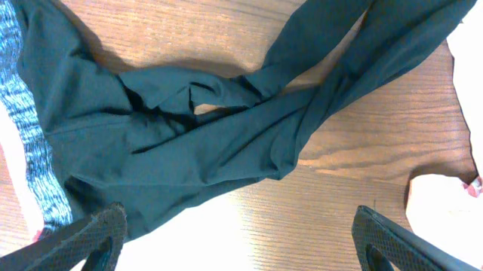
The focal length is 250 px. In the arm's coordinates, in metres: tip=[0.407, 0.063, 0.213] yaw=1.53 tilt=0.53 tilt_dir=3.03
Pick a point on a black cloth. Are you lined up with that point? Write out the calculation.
Black cloth: at (149, 156)
Spot straight below the gripper: (232, 178)
Gap right in the image ≈ -0.096 m
Gap up in the image ≈ 0.026 m
Image right, in the arm's axes = (cos(yaw), sin(yaw)) = (cos(1.53), sin(1.53)) = (0.041, 0.999)
Image up, in the arm's axes = (-sin(yaw), cos(yaw)) = (-0.999, 0.041)
Move = gap right × image right + gap up × image up = -0.096 × (0.041, 0.999) + 0.026 × (-0.999, 0.041) = (-0.030, -0.095) m
Target = tip + move = (0.407, 0.063) + (-0.030, -0.095) = (0.377, -0.032) m
Length of the move = √((-0.030)² + (-0.095)²) = 0.100 m
Lined up (within 0.02 m)? 0.100 ≥ 0.02, so no
